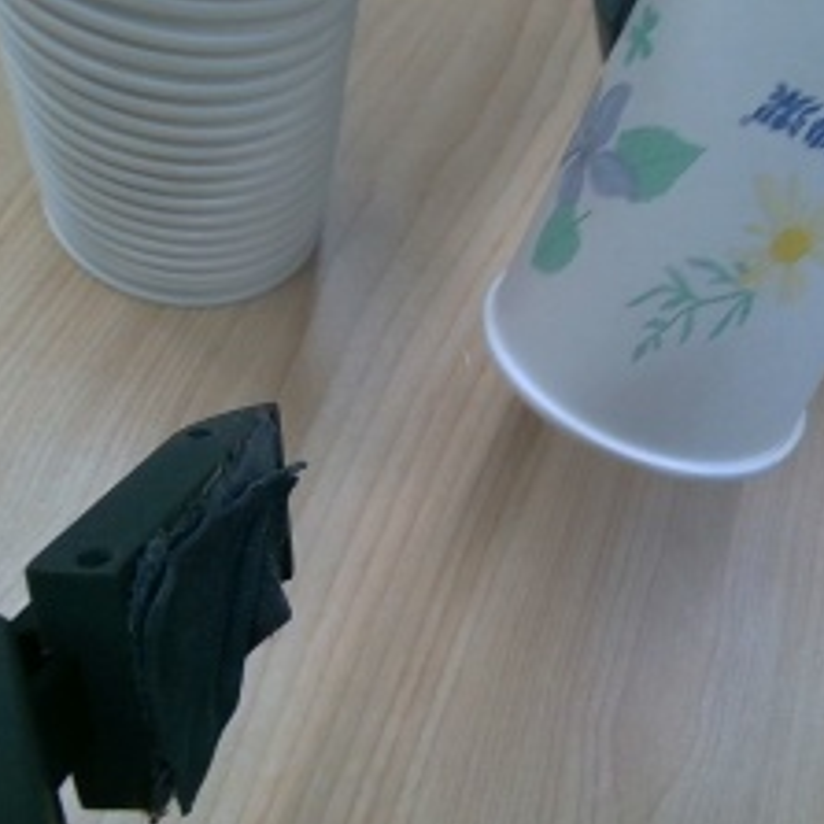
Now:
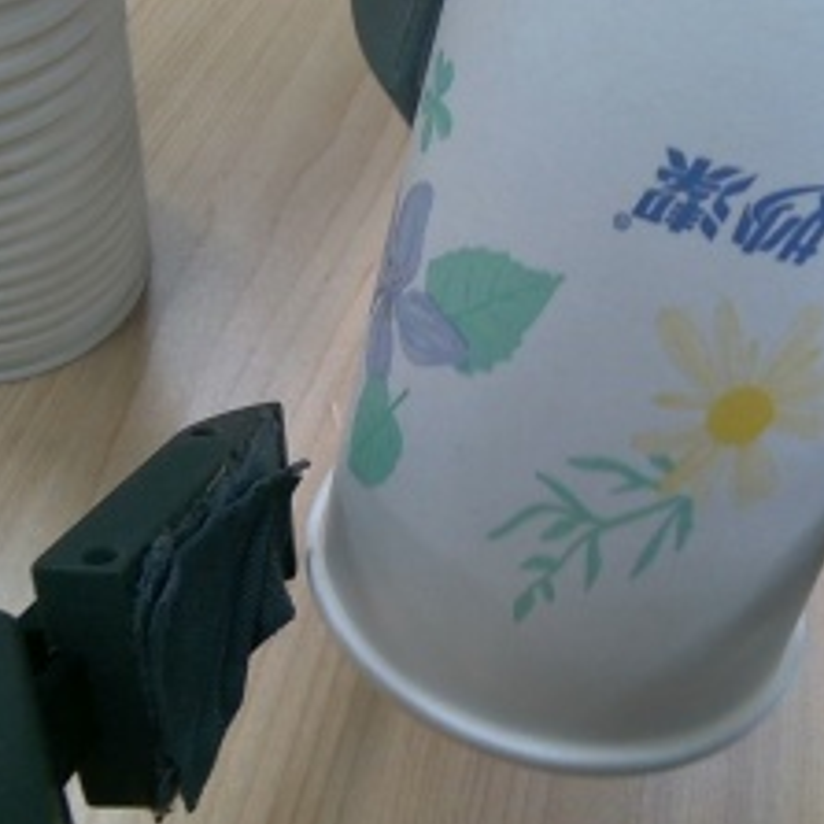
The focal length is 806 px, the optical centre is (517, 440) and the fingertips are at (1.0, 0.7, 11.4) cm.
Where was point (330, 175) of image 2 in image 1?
[470, 159]
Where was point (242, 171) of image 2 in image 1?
[397, 150]
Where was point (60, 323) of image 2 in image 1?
[259, 261]
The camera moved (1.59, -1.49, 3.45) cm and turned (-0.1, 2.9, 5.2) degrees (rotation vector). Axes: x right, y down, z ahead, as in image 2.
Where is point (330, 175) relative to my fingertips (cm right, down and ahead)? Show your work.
Same point in image 1: (470, 159)
Lens distortion: small
Without the rotation = (470, 159) rotated by (0.1, -2.9, -5.2) degrees = (403, 163)
Shift in x = 403 − 330 = 73 px
Pixels from centre = 403 − 517 = -114 px
Depth = (focal length × move right − pixels from centre × move ahead) / shift = (806 × 1.59 − (-114) × 3.45) / 73 = (1281.54 − (-393.3)) / 73 = 1674.84 / 73 = 22.9 cm
Right of the camera = (x − centre x) × depth / focal length = (330 − 517) × 22.9 / 806 = -5.3 cm
Down from the camera = (y − centre y) × depth / focal length = (175 − 440) × 22.9 / 806 = -7.5 cm
From the fingertips = (right, down, depth) − fingertips = (-5.3, -7.5, 22.9) − (1.0, 0.7, 11.4) = (-6.3, -8.2, 11.5) cm
Between the fingers? no
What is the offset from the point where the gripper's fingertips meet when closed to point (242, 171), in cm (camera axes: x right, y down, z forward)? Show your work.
Same point in image 1: (397, 150)
Lens distortion: small
Without the rotation = (397, 150) rotated by (0.1, -2.9, -5.2) degrees = (329, 160)
Shift in x = 329 − 242 = 87 px
Pixels from centre = 329 − 517 = -188 px
Depth = (focal length × move right − pixels from centre × move ahead) / shift = (806 × 1.59 − (-188) × 3.45) / 87 = (1281.54 − (-648.6)) / 87 = 1930.14 / 87 = 22.2 cm
Right of the camera = (x − centre x) × depth / focal length = (242 − 517) × 22.2 / 806 = -7.6 cm
Down from the camera = (y − centre y) × depth / focal length = (171 − 440) × 22.2 / 806 = -7.4 cm
From the fingertips = (right, down, depth) − fingertips = (-7.6, -7.4, 22.2) − (1.0, 0.7, 11.4) = (-8.6, -8.1, 10.8) cm
Between the fingers? no
